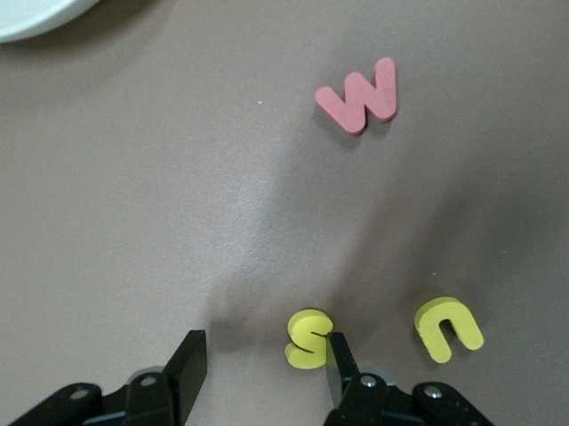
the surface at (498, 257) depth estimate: 15 cm.
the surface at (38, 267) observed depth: 18 cm.
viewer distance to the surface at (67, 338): 18 cm.
